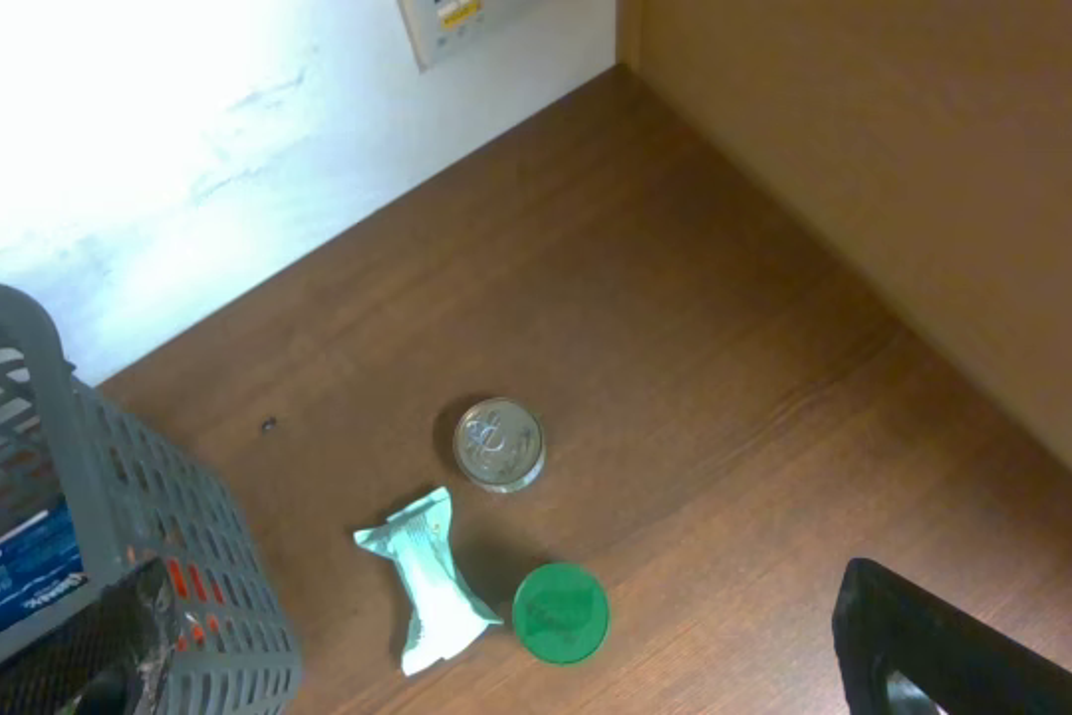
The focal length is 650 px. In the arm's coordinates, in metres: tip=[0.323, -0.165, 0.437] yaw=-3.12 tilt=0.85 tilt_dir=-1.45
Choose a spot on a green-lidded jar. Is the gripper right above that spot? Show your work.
Green-lidded jar: at (562, 598)
Spot straight below the gripper: (572, 627)
Gap right in the image ≈ -0.006 m
Gap up in the image ≈ 0.018 m
Image right, in the arm's axes = (cos(yaw), sin(yaw)) = (cos(-3.12), sin(-3.12)) = (-1.000, -0.022)
Image up, in the arm's axes = (-sin(yaw), cos(yaw)) = (0.022, -1.000)
Move = gap right · image right + gap up · image up = -0.006 · (-1.000, -0.022) + 0.018 · (0.022, -1.000) = (0.006, -0.018) m
Goal = tip + move = (0.323, -0.165) + (0.006, -0.018) = (0.329, -0.183) m
Length of the move = √(0.006² + (-0.018)²) = 0.019 m
Lined up (within 0.02 m)? 0.019 < 0.02, so yes
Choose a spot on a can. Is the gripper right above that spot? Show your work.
Can: at (501, 445)
Spot straight below the gripper: (572, 627)
Gap right in the image ≈ -0.056 m
Gap up in the image ≈ 0.140 m
Image right, in the arm's axes = (cos(yaw), sin(yaw)) = (cos(-3.12), sin(-3.12)) = (-1.000, -0.022)
Image up, in the arm's axes = (-sin(yaw), cos(yaw)) = (0.022, -1.000)
Move = gap right · image right + gap up · image up = -0.056 · (-1.000, -0.022) + 0.140 · (0.022, -1.000) = (0.059, -0.139) m
Goal = tip + move = (0.323, -0.165) + (0.059, -0.139) = (0.382, -0.304) m
Length of the move = √(0.059² + (-0.139)²) = 0.151 m
Lined up (within 0.02 m)? 0.151 ≥ 0.02, so no
